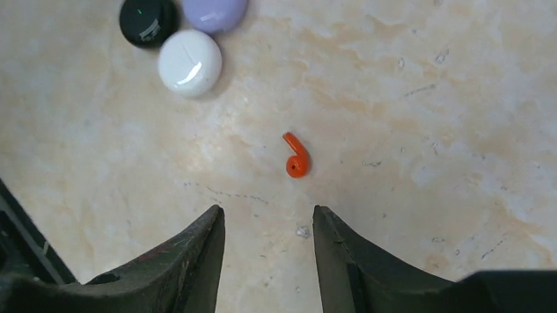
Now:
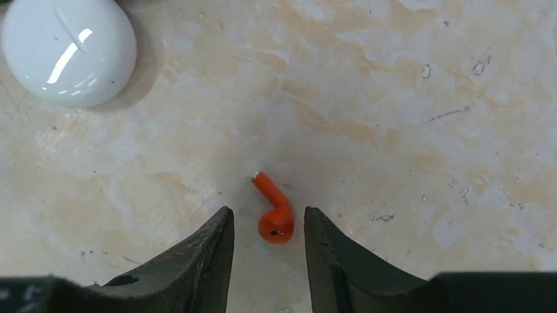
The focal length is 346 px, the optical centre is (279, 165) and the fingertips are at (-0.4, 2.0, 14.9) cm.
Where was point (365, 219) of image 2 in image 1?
[359, 164]
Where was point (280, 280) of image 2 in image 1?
[300, 206]
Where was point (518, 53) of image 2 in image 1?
[471, 45]
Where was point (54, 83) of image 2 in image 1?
[179, 82]
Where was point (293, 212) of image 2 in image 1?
[309, 158]
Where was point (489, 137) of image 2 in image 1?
[452, 105]
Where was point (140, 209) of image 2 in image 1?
[218, 158]
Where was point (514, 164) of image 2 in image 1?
[474, 124]
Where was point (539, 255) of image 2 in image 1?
[503, 195]
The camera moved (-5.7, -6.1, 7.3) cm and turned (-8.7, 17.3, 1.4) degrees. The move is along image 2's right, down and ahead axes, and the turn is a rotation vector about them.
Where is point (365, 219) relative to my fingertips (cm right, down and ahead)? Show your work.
Match in image 1: (359, 164)
Lens distortion: small
With the camera's turn undone = (359, 164) rotated by (8.7, -17.3, -1.4) degrees = (253, 111)
Shift in x = 253 - 365 = -112 px
Pixels from centre = 253 - 279 = -26 px
Depth = (focal length * move right - pixels from centre * move ahead) / shift = (346 * (-5.7) - (-26) * 7.3) / (-112) = (-1972.2 - (-189.8)) / (-112) = -1782.4 / (-112) = 15.9 cm
Right of the camera = (x - centre x) * depth / focal length = (365 - 279) * 15.9 / 346 = 4.0 cm
Down from the camera = (y - centre y) * depth / focal length = (219 - 165) * 15.9 / 346 = 2.5 cm
Offset = (right, down, depth) - fingertips = (4.0, 2.5, 15.9) - (-0.4, 2.0, 14.9) = (4.4, 0.5, 1.0) cm
Between the fingers? maybe
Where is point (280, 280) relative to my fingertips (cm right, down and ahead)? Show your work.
Match in image 1: (300, 206)
Lens distortion: small
With the camera's turn undone = (300, 206) rotated by (8.7, -17.3, -1.4) degrees = (194, 154)
Shift in y = 154 - 280 = -126 px
Pixels from centre = 154 - 165 = -11 px
Depth = (focal length * move down - pixels from centre * move ahead) / shift = (346 * (-6.1) - (-11) * 7.3) / (-126) = (-2110.6 - (-80.3)) / (-126) = -2030.3 / (-126) = 16.1 cm
Right of the camera = (x - centre x) * depth / focal length = (280 - 279) * 16.1 / 346 = 0.0 cm
Down from the camera = (y - centre y) * depth / focal length = (280 - 165) * 16.1 / 346 = 5.4 cm
Offset = (right, down, depth) - fingertips = (0.0, 5.4, 16.1) - (-0.4, 2.0, 14.9) = (0.4, 3.4, 1.2) cm
Between the fingers? no
